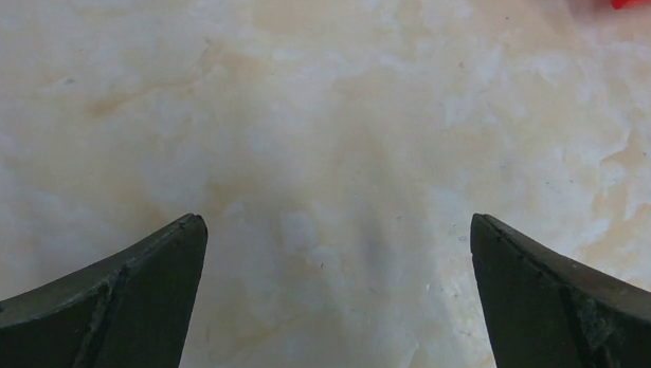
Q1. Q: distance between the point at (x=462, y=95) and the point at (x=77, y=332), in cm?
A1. ~17.8 centimeters

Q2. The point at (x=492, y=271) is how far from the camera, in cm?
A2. ~12.8 centimeters

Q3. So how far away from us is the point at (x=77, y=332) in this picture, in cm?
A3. ~7.9 centimeters

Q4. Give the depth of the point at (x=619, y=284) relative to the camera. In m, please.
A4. ~0.091 meters

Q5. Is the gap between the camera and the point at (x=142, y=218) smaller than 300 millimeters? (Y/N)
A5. Y

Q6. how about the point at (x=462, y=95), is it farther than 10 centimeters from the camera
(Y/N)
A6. Y

